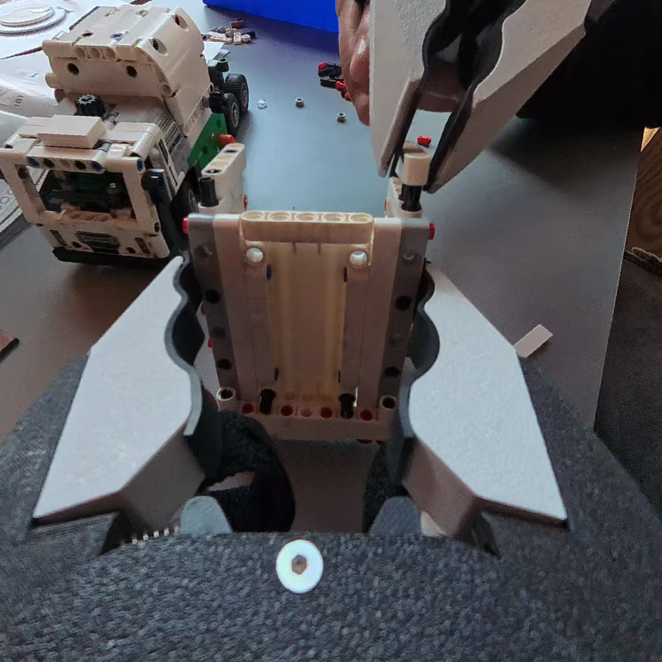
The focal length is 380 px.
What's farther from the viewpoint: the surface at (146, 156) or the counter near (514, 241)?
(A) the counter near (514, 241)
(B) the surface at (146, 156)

A

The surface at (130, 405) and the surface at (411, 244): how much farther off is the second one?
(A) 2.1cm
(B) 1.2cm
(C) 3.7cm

C

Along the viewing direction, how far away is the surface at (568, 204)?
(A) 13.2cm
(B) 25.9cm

B

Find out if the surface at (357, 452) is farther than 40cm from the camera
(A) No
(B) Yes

A

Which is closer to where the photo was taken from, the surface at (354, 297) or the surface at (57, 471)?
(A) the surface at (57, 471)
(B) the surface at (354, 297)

A

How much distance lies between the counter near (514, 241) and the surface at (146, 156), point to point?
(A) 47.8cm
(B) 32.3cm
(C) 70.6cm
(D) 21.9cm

D

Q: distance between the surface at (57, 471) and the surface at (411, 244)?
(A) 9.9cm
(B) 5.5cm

A

